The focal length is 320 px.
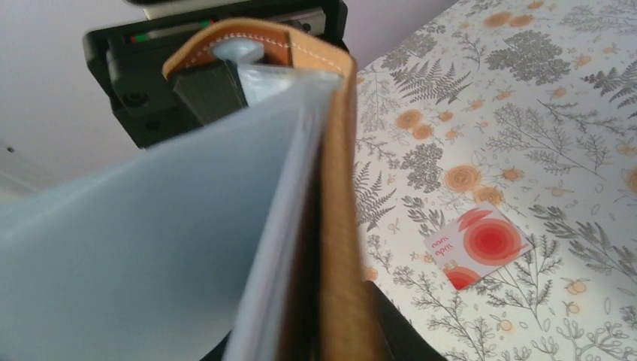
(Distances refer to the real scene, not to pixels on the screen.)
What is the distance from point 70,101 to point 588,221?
2.499 feet

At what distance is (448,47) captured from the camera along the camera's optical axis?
0.557 meters

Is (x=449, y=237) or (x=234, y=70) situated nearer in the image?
(x=234, y=70)

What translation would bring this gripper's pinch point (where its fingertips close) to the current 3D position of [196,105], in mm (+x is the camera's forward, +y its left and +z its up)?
(9, 42, 59)

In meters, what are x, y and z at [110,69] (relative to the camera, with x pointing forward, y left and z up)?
(0.107, 0.070, 0.038)

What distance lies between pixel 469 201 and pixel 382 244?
11.3 centimetres

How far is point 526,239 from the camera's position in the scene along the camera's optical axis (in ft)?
1.046

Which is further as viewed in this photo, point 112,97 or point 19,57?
point 19,57

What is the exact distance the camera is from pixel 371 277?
1.249ft

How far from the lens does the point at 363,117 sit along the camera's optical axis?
0.559m

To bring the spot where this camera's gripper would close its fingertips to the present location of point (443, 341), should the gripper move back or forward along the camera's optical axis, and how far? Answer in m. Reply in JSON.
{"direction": "forward", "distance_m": 0.209}

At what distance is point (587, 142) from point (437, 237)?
0.622ft

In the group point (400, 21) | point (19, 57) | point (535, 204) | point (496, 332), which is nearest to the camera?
point (496, 332)

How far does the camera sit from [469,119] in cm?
44.3

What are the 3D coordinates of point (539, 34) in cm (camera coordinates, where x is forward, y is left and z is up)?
(47.0, -32.4, 22.0)

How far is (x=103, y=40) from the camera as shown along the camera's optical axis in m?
0.110

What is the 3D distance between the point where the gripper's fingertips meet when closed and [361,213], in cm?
35.2

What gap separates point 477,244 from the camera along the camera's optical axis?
0.341 metres

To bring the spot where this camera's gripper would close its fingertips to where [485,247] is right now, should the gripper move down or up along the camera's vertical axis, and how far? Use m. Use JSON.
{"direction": "down", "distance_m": 0.033}

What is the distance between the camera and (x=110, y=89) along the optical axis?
0.385 ft

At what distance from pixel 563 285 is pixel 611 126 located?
189 millimetres

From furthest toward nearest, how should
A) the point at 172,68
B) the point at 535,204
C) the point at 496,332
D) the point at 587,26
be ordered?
the point at 587,26 > the point at 535,204 > the point at 496,332 > the point at 172,68

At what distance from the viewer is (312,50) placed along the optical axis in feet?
0.267

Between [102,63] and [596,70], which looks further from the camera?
[596,70]

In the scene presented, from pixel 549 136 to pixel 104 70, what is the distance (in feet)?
1.413

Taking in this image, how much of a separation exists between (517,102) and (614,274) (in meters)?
0.236
